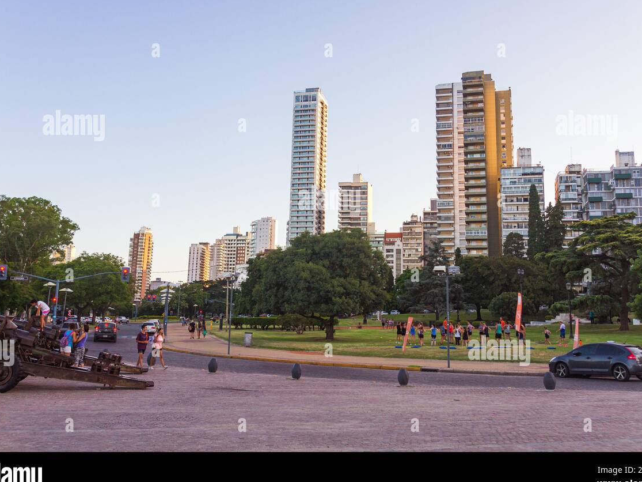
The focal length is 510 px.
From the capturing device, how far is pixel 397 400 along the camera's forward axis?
13787 mm

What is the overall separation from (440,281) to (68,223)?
5766 cm

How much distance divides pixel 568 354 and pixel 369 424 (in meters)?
14.2

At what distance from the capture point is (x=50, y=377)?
518 inches

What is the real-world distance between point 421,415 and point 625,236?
151 feet

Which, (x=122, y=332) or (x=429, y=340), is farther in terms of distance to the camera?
(x=122, y=332)

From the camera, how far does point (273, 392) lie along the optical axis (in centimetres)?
1516

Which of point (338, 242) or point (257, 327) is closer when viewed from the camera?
point (338, 242)

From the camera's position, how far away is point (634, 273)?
46742mm

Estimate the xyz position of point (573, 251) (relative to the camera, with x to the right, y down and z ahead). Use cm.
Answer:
(2440, 103, 4883)

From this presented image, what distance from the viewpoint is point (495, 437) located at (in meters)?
8.80

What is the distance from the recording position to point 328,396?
47.5 feet

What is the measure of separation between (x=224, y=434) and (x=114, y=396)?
5.91 metres

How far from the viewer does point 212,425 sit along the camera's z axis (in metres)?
9.84

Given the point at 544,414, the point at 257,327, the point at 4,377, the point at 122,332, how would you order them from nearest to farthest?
the point at 544,414 < the point at 4,377 < the point at 122,332 < the point at 257,327

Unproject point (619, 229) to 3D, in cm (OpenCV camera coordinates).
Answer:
(2954, -116, 4997)

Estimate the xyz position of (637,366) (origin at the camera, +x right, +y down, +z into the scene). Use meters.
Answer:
(11.68, 4.65, 18.76)

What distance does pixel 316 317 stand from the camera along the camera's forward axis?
43.1 m

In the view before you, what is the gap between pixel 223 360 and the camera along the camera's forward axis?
2766cm

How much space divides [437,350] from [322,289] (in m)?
11.6

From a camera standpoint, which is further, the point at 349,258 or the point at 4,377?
the point at 349,258

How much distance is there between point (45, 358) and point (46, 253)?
229 ft

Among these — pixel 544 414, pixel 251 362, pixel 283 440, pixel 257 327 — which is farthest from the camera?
pixel 257 327
